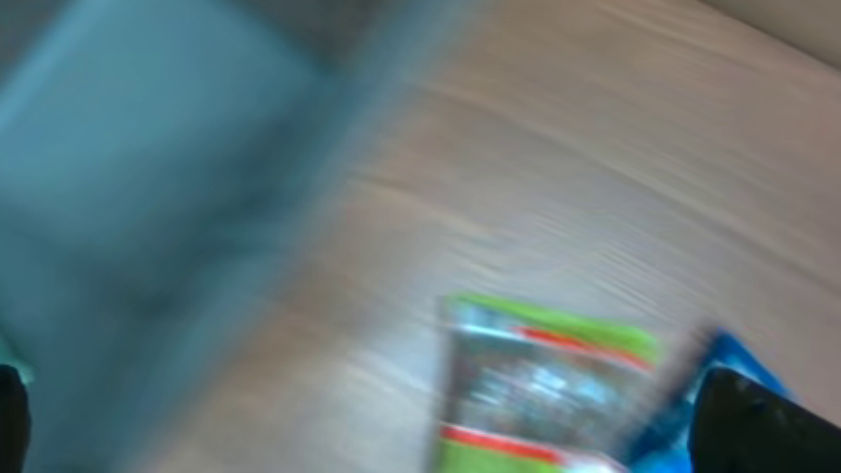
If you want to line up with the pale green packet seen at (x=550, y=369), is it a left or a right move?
Right

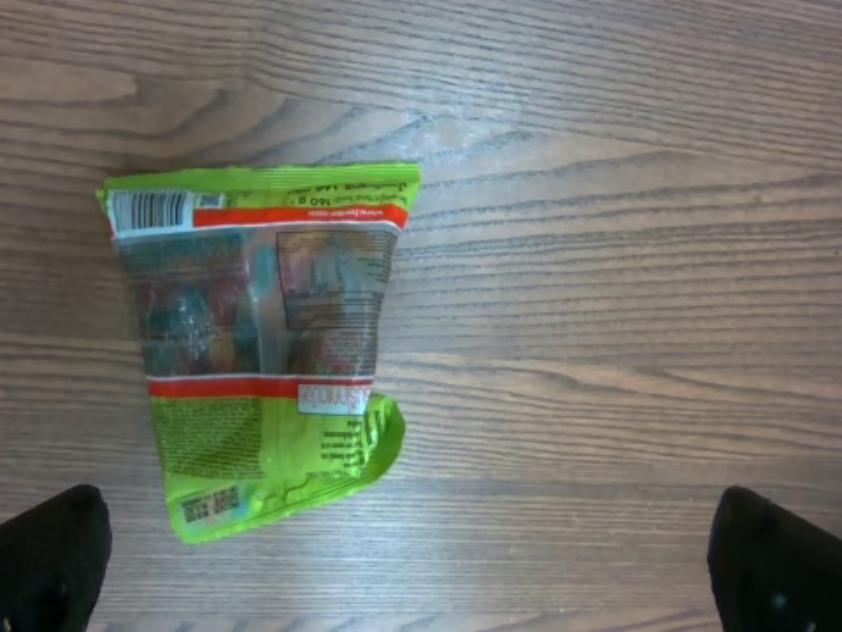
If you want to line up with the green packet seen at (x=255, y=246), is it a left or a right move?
Left

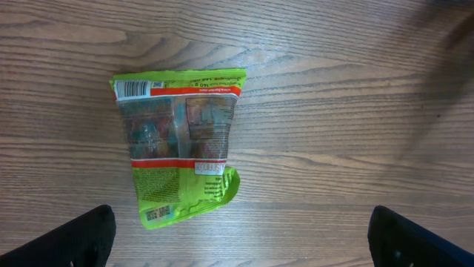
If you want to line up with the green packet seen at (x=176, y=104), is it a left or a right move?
Left

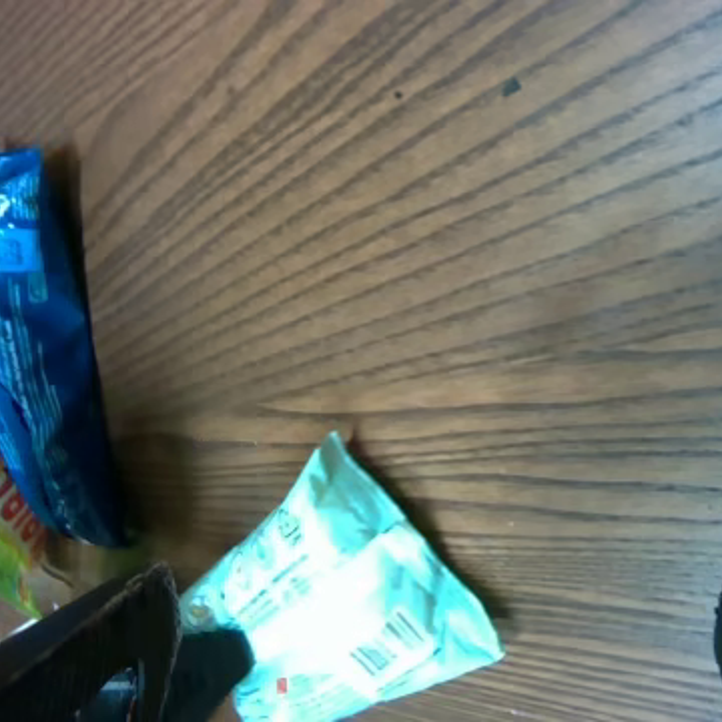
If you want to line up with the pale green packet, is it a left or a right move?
Left

